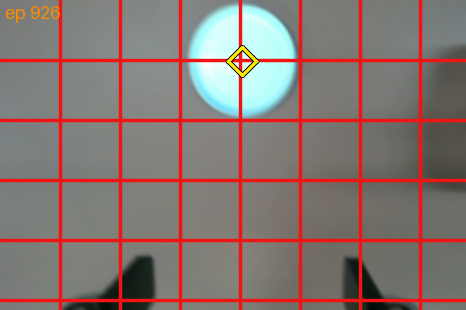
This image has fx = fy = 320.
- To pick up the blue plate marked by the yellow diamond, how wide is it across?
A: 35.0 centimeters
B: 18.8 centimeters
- B: 18.8 centimeters
